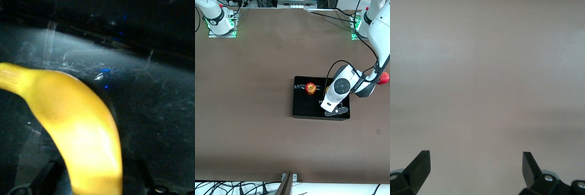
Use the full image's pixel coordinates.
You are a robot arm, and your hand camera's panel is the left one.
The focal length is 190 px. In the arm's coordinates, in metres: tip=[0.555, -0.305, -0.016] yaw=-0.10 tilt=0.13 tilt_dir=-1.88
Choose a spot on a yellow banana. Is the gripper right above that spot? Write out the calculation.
Yellow banana: pixel (77, 136)
Where the gripper would land: (96, 171)
Gap right in the image ≈ -0.005 m
Gap up in the image ≈ 0.051 m
Image right, in the arm's axes = (cos(yaw), sin(yaw)) = (cos(-0.10), sin(-0.10)) = (0.995, -0.100)
Image up, in the arm's axes = (-sin(yaw), cos(yaw)) = (0.100, 0.995)
Move = gap right * image right + gap up * image up = -0.005 * (0.995, -0.100) + 0.051 * (0.100, 0.995) = (0.000, 0.051) m
Target = tip + move = (0.555, -0.305) + (0.000, 0.051) = (0.555, -0.254) m
Distance to move = sqrt(0.000^2 + 0.051^2) = 0.051 m
Lined up (within 0.02 m)? 0.051 >= 0.02, so no
